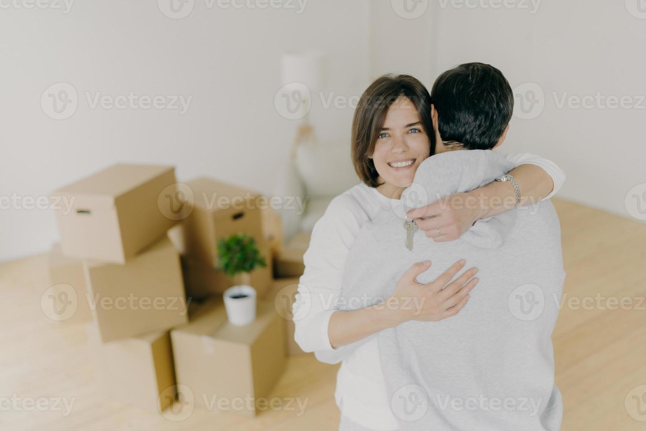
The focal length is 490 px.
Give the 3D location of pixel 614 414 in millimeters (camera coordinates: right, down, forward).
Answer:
(1126, 766, 1874)

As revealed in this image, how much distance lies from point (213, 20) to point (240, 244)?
7.64ft

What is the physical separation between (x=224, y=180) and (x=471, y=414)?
345 cm

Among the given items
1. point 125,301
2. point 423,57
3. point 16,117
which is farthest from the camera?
point 423,57

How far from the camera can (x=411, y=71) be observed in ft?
16.0

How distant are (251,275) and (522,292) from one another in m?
1.59

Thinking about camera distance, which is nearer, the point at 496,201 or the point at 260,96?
the point at 496,201

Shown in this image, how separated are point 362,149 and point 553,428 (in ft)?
2.37

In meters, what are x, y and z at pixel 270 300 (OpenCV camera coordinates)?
(-0.26, 0.42, 2.41)

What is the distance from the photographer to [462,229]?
2.68 feet

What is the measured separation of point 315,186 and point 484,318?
2.39 m

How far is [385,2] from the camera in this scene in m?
4.39

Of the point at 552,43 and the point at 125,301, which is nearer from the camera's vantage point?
the point at 125,301

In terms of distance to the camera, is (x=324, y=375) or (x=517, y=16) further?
(x=517, y=16)

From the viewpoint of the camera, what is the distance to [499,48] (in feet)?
13.7

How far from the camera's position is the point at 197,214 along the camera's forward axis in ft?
7.16

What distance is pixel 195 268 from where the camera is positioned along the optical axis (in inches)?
91.4

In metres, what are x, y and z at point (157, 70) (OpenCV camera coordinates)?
(-1.22, -1.06, 3.56)

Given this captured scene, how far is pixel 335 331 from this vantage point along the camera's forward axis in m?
0.98

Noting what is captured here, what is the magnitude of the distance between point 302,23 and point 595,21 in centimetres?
220

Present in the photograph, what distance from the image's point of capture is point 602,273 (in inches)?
110

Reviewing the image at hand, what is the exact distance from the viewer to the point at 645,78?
3.22 m

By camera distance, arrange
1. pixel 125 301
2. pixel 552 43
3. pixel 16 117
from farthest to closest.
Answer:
pixel 552 43 → pixel 16 117 → pixel 125 301
